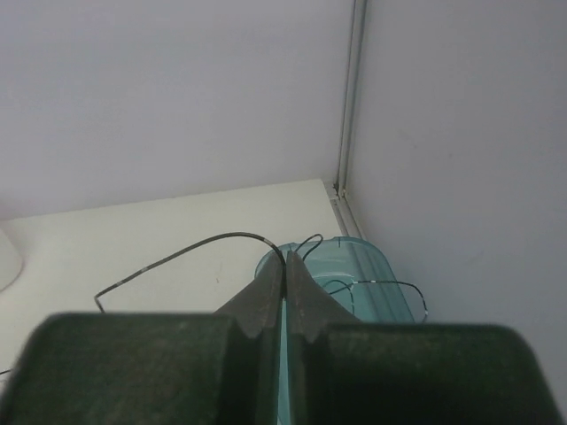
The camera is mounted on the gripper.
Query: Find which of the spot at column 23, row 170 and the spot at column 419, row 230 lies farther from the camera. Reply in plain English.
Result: Of the pair the spot at column 23, row 170 and the spot at column 419, row 230, the one farther out is the spot at column 23, row 170.
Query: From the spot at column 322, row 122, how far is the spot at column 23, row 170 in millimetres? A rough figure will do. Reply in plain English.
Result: The distance from the spot at column 322, row 122 to the spot at column 23, row 170 is 710mm.
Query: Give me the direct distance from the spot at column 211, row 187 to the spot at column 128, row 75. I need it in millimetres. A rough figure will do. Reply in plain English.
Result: The distance of the spot at column 211, row 187 from the spot at column 128, row 75 is about 333mm.
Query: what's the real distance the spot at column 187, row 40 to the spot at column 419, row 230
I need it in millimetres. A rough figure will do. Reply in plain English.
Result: Measured point to point, the spot at column 187, row 40 and the spot at column 419, row 230 are 553mm apart.
